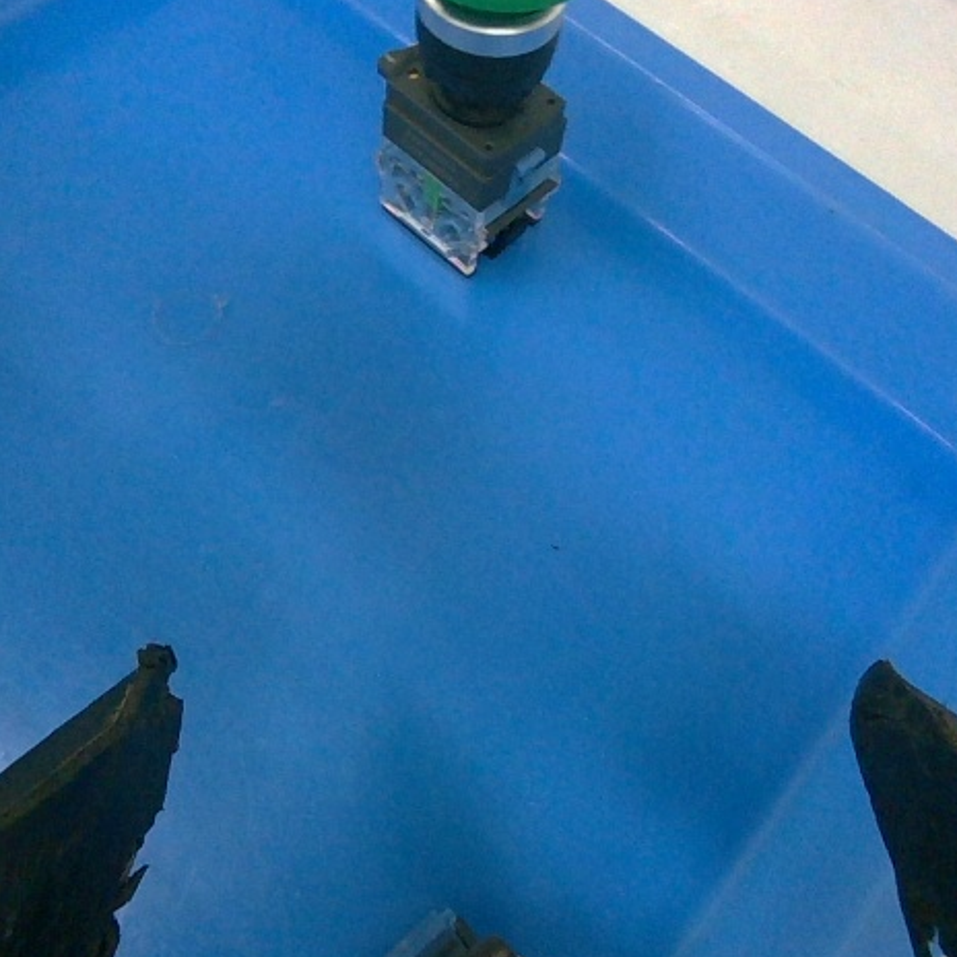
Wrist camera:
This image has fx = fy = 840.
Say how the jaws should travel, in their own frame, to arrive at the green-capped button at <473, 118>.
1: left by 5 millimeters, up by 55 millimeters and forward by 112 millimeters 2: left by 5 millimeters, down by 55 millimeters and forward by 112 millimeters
1
